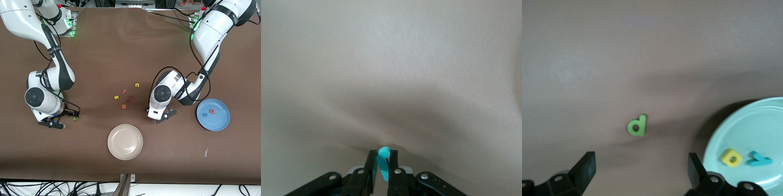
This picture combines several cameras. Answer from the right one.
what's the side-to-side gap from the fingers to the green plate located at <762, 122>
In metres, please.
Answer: right 0.172 metres
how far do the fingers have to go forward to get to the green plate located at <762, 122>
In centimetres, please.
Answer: 6.8 centimetres
